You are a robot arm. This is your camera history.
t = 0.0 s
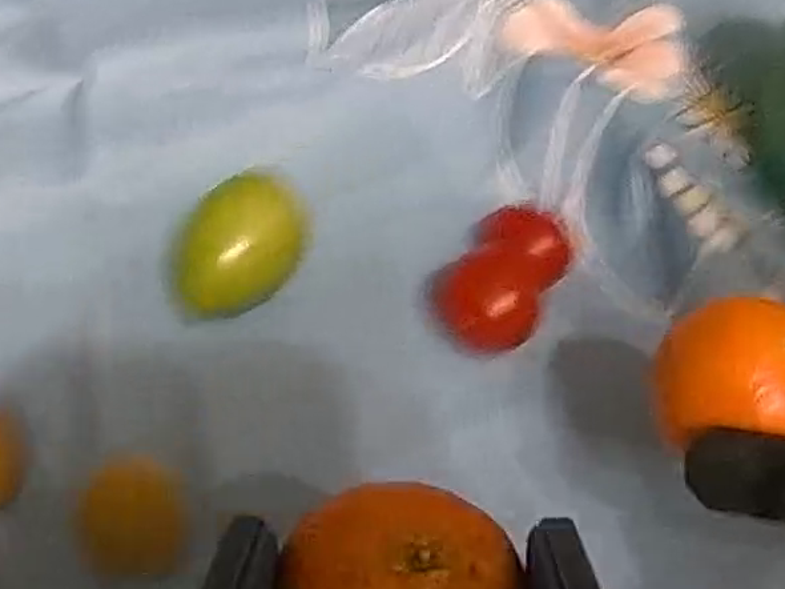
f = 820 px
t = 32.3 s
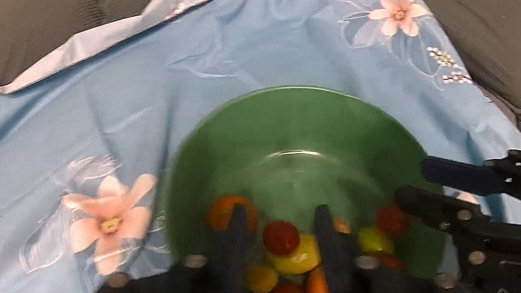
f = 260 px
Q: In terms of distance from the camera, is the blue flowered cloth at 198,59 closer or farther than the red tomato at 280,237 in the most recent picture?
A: Farther.
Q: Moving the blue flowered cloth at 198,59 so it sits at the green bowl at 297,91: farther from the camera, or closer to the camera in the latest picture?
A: Closer.
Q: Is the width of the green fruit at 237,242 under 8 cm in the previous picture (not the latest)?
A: Yes.
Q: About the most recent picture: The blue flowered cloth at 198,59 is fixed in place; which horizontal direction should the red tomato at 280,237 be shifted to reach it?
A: Left.
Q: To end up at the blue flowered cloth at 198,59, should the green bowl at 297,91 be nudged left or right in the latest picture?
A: Left.
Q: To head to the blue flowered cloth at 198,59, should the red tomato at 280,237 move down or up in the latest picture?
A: Up.
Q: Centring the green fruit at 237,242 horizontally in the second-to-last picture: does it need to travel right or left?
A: Right.
